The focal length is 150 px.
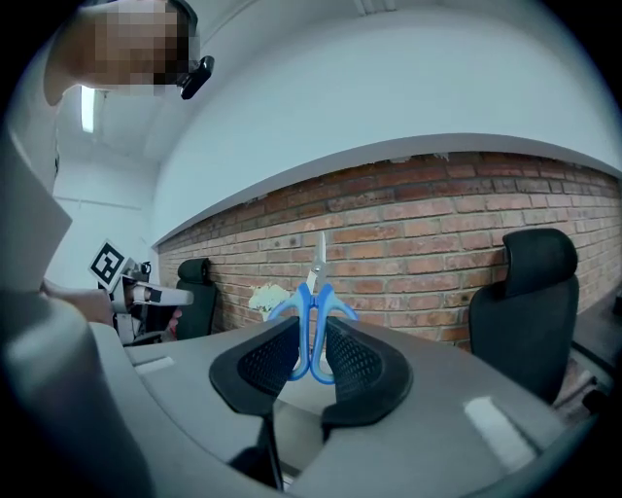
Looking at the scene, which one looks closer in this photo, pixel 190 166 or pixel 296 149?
pixel 296 149

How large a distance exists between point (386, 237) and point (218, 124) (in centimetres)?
123.9

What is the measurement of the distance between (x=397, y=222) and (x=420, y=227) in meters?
0.075

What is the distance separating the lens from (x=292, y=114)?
0.455 meters

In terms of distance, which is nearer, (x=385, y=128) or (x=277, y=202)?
(x=385, y=128)

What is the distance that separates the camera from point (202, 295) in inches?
30.18

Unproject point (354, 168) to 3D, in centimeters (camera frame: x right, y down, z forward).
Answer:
(15.3, -27.7, 48.5)

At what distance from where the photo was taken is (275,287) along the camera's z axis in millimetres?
501

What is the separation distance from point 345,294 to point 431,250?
311 mm

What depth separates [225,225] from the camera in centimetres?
81.2

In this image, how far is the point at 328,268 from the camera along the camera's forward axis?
521 millimetres

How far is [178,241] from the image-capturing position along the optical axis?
1268 millimetres

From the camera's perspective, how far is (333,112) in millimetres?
380

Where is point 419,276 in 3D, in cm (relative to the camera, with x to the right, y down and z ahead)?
(33.0, 9.7, 38.7)

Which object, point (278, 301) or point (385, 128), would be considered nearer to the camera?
point (385, 128)

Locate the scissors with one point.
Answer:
(311,314)

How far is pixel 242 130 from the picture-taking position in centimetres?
59.0
